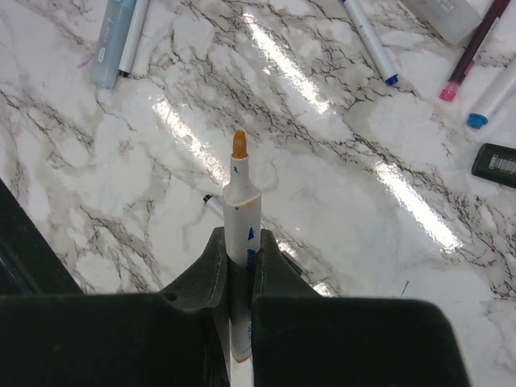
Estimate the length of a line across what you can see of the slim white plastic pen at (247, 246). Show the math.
True span ≈ 1.2 cm
Edge pixels: (226, 246), (260, 246)
Apparent span = 260 − 226 = 34 px
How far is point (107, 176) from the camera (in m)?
0.306
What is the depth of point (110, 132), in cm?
30.1
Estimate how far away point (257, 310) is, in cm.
3.4
